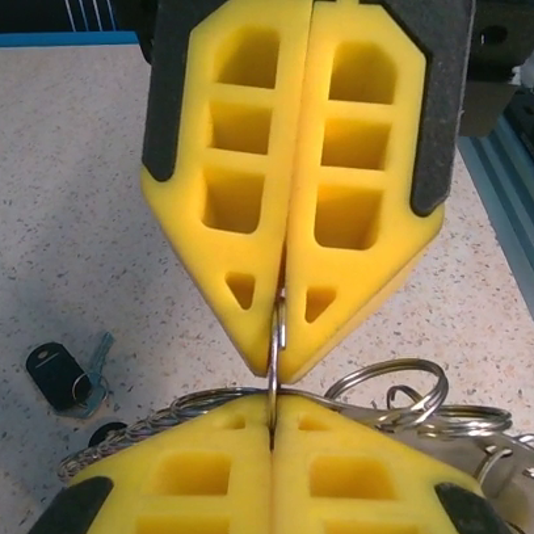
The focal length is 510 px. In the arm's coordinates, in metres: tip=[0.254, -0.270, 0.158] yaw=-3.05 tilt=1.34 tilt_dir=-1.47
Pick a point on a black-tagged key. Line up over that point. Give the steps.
Black-tagged key: at (58, 374)
Where the gripper would land: (273, 428)
Error right in the picture ≈ -0.122 m
Error up in the picture ≈ 0.109 m
Picture right, in the arm's axes = (cos(yaw), sin(yaw)) = (cos(-3.05), sin(-3.05)) = (-0.996, -0.091)
Picture up, in the arm's axes = (-sin(yaw), cos(yaw)) = (0.091, -0.996)
Move = error right × picture right + error up × picture up = -0.122 × (-0.996, -0.091) + 0.109 × (0.091, -0.996) = (0.131, -0.097) m
Target = tip + move = (0.254, -0.270) + (0.131, -0.097) = (0.385, -0.367) m
Distance to move = √(0.131² + (-0.097)²) = 0.163 m
Lined up before the move (within 0.02 m)? 0.163 ≥ 0.02, so no
